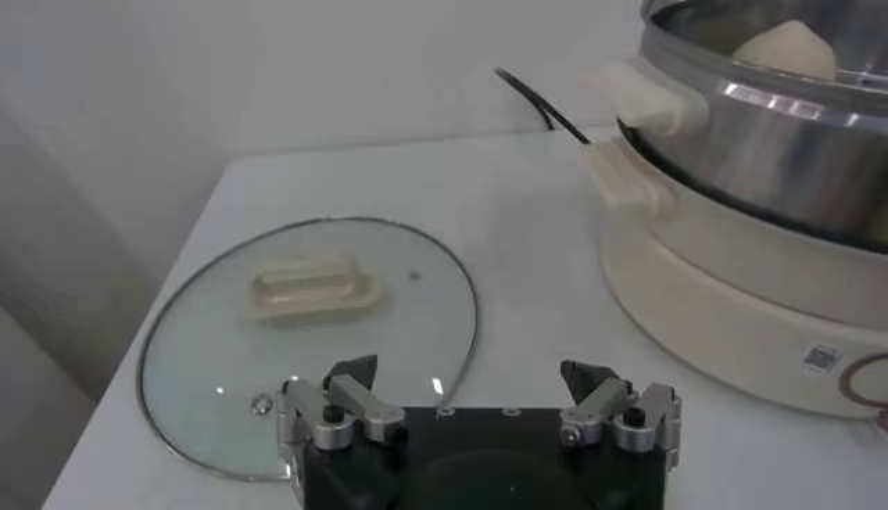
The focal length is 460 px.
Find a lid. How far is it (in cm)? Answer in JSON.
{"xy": [219, 355], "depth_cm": 36.9}
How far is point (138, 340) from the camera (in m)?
0.384
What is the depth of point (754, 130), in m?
0.249
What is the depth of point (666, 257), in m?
0.334
